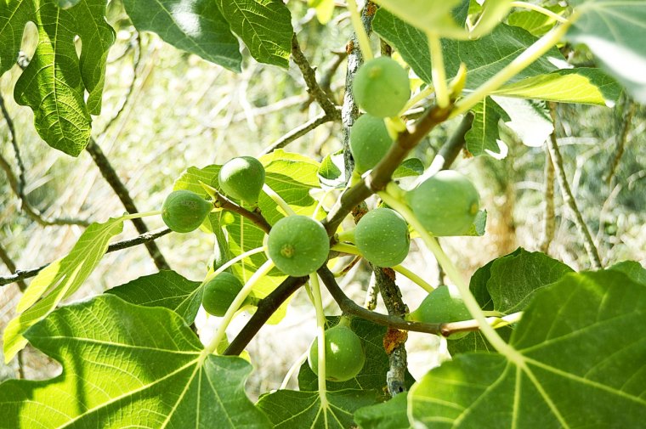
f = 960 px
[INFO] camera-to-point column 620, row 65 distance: 39.3 cm.
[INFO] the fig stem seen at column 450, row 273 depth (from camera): 46.2 cm.
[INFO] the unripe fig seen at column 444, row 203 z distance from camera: 45.5 cm.
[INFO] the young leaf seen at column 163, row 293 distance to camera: 63.5 cm.
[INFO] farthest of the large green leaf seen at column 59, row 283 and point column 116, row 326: The large green leaf seen at column 59, row 283.
